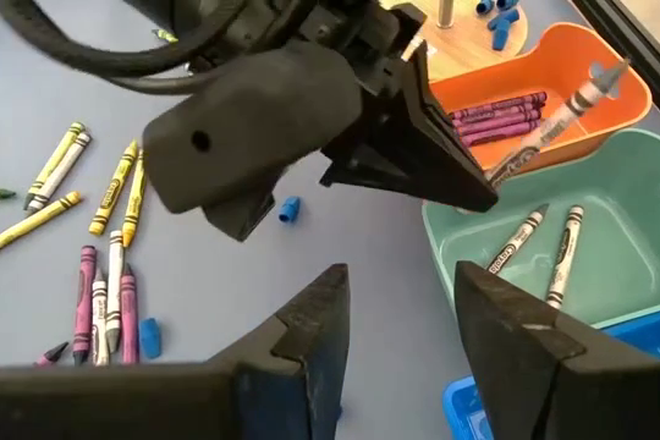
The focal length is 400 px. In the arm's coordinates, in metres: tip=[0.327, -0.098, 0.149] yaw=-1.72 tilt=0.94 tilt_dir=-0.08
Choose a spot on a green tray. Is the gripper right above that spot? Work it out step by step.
Green tray: at (653, 264)
Going straight down, the gripper lands at: (403, 387)
Offset right in the image ≈ 0.163 m
Offset up in the image ≈ 0.069 m
Image right, in the arm's axes = (cos(yaw), sin(yaw)) = (cos(-1.72), sin(-1.72)) = (-0.149, -0.989)
Image up, in the arm's axes = (-sin(yaw), cos(yaw)) = (0.989, -0.149)
Move = offset right · image right + offset up · image up = 0.163 · (-0.149, -0.989) + 0.069 · (0.989, -0.149) = (0.044, -0.171) m
Target = tip + move = (0.327, -0.098) + (0.044, -0.171) = (0.371, -0.269) m
Length of the move = √(0.044² + (-0.171)²) = 0.177 m
Lined up (within 0.02 m)? 0.177 ≥ 0.02, so no
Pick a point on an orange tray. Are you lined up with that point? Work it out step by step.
Orange tray: at (553, 69)
Going straight down, the gripper lands at: (403, 387)
Offset right in the image ≈ 0.130 m
Offset up in the image ≈ 0.227 m
Image right, in the arm's axes = (cos(yaw), sin(yaw)) = (cos(-1.72), sin(-1.72)) = (-0.149, -0.989)
Image up, in the arm's axes = (-sin(yaw), cos(yaw)) = (0.989, -0.149)
Move = offset right · image right + offset up · image up = 0.130 · (-0.149, -0.989) + 0.227 · (0.989, -0.149) = (0.205, -0.162) m
Target = tip + move = (0.327, -0.098) + (0.205, -0.162) = (0.532, -0.260) m
Length of the move = √(0.205² + (-0.162)²) = 0.261 m
Lined up (within 0.02 m)? 0.261 ≥ 0.02, so no
